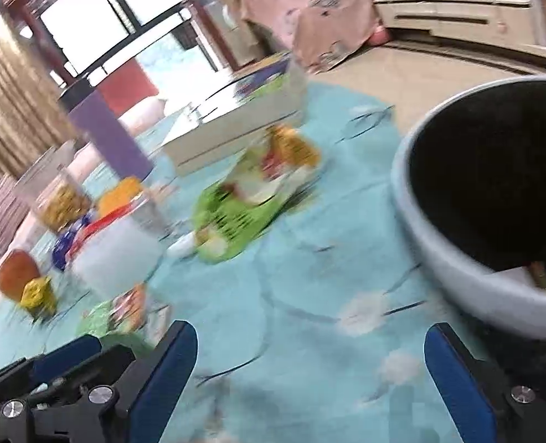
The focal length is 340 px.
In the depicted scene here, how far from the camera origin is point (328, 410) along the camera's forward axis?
134 mm

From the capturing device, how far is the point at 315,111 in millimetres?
366

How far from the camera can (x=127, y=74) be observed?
336.8 cm

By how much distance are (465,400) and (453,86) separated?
1.406 metres

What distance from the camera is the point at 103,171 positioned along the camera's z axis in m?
0.751

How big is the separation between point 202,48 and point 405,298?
397.9cm

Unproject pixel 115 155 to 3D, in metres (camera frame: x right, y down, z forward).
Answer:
(-0.241, -0.101, 0.475)

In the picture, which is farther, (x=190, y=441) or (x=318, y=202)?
(x=318, y=202)

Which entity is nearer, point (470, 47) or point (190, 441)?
point (190, 441)

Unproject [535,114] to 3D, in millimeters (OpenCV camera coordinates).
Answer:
(187, -81, 186)

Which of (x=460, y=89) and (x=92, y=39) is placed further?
(x=92, y=39)

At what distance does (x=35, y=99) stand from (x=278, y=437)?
298.8 cm

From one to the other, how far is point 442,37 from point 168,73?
3069mm

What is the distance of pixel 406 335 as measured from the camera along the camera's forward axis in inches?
5.47

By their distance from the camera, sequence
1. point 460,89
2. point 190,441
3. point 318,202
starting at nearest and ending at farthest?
1. point 190,441
2. point 318,202
3. point 460,89

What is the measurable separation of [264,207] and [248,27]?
8.773ft

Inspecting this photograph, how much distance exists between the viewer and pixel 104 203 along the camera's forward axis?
0.375 meters

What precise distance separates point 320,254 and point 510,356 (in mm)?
124

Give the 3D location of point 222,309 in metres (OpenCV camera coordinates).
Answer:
(-0.034, 0.057, 0.217)

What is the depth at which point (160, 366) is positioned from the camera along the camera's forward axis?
85 mm

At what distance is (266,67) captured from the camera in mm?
436

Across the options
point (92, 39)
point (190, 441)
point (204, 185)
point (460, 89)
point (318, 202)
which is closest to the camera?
point (190, 441)

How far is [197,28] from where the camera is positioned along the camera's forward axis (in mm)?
3356
